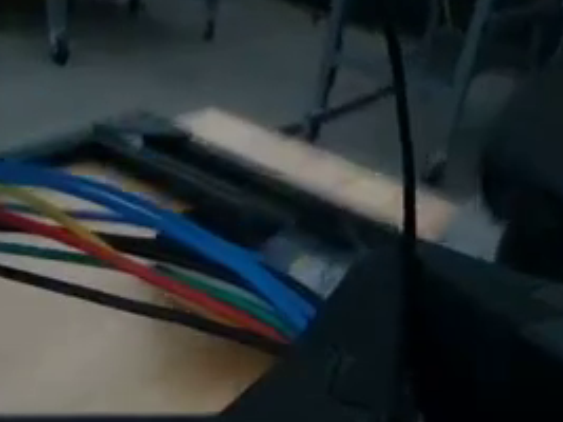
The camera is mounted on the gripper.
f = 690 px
[request] Compute the depth of point [218, 190] in camera coordinates.
[reply] 1.8 ft
[request] What's the spatial distance between point [445, 178] and point [488, 241]?
[reply] 7.3 ft
[request] Which is the more faraway one, point [304, 28] or point [488, 241]?
[reply] point [304, 28]
[request] How far back from the lens is point [304, 81]?
[reply] 11.9 ft
[request] What distance separates point [146, 28] from the camera?
[reply] 13.2 ft
